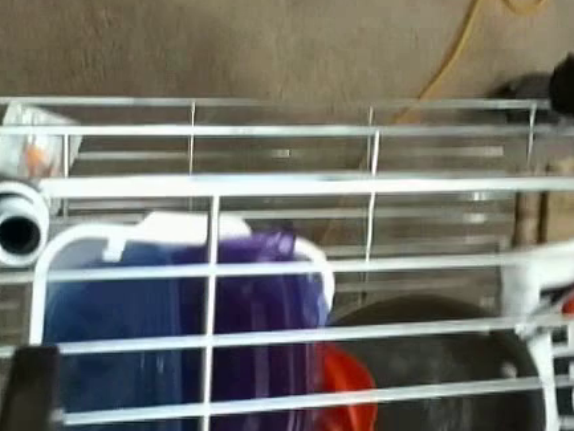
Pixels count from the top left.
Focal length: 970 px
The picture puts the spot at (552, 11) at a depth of 1.66 m.
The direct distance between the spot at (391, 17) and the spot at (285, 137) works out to 0.25 m.
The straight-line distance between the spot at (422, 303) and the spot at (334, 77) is 0.77 m.
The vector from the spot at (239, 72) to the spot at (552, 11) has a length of 0.54 m.
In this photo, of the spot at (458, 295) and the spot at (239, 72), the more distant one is the spot at (239, 72).
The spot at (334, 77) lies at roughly 1.52 m from the camera.
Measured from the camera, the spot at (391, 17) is 1.55 m away.
